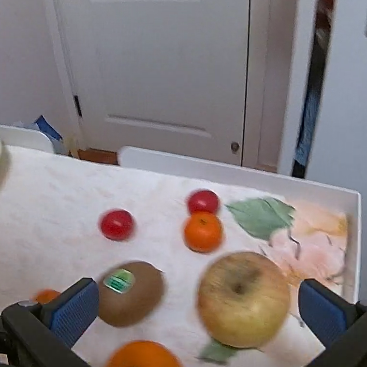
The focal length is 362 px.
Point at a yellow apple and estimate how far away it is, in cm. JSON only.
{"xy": [244, 299], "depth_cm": 24.2}
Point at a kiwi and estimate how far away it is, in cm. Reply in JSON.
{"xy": [131, 300], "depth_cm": 27.2}
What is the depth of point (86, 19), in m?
1.24
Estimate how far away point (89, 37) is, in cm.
129.9
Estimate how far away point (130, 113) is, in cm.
150.6
